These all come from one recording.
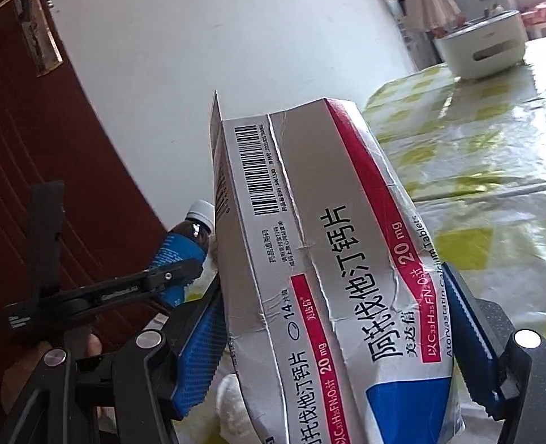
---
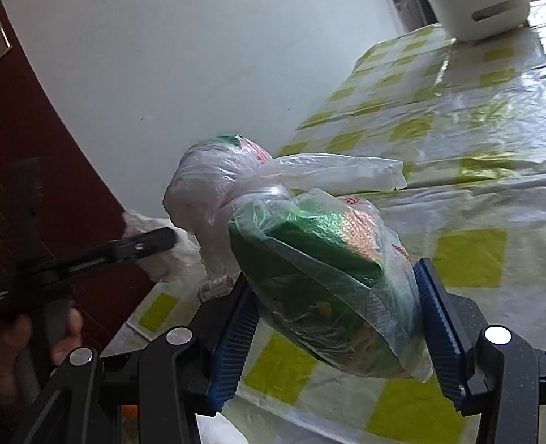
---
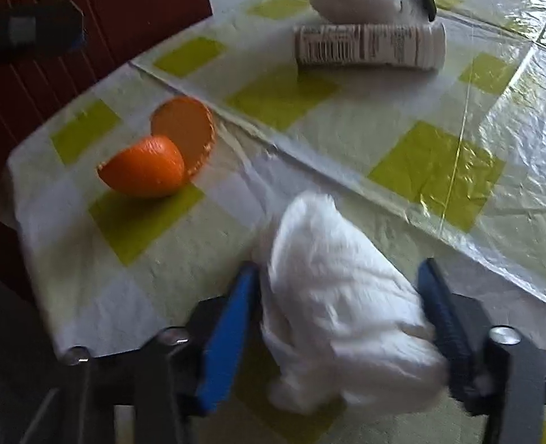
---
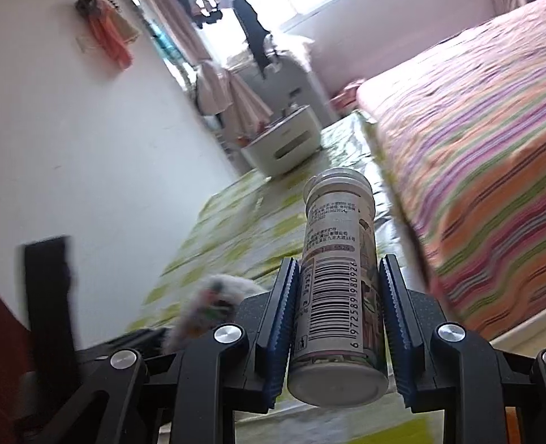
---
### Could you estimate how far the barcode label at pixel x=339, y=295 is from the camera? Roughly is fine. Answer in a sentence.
Along the camera's viewing axis, the barcode label at pixel x=339, y=295 is 10 centimetres out.

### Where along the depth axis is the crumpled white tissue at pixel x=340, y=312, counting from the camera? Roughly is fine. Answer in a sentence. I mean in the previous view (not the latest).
The photo places the crumpled white tissue at pixel x=340, y=312 at a depth of 9 centimetres.

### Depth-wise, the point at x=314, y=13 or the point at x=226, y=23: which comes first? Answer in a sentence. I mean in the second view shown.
Measured from the camera, the closer of the point at x=314, y=13 and the point at x=226, y=23 is the point at x=226, y=23.

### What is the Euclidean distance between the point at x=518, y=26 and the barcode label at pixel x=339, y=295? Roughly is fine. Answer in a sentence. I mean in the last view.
Taking depth into account, the point at x=518, y=26 and the barcode label at pixel x=339, y=295 are 116 centimetres apart.

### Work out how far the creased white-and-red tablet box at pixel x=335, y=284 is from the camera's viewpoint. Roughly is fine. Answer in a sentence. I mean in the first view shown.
The z-distance from the camera to the creased white-and-red tablet box at pixel x=335, y=284 is 9 centimetres.

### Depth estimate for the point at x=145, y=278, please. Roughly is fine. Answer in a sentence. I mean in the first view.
The photo places the point at x=145, y=278 at a depth of 24 centimetres.

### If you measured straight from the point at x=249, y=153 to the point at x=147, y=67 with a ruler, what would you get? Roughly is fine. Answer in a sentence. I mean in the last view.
Taking depth into account, the point at x=249, y=153 and the point at x=147, y=67 are 101 centimetres apart.

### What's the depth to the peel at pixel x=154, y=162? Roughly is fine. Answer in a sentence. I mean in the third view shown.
Measured from the camera, the peel at pixel x=154, y=162 is 14 centimetres away.

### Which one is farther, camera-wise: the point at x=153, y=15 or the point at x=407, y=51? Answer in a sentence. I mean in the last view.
Comparing how far the point at x=153, y=15 and the point at x=407, y=51 are from the camera, the farther is the point at x=407, y=51.

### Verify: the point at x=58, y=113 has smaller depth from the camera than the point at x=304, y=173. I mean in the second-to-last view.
No.

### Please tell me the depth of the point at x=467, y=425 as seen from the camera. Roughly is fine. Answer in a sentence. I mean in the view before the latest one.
The point at x=467, y=425 is at a depth of 8 centimetres.

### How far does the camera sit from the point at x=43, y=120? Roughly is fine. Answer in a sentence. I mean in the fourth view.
The camera is separated from the point at x=43, y=120 by 84 centimetres.

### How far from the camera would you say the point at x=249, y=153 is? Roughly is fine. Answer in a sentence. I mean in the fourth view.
As far as I can tell, the point at x=249, y=153 is 85 centimetres from the camera.

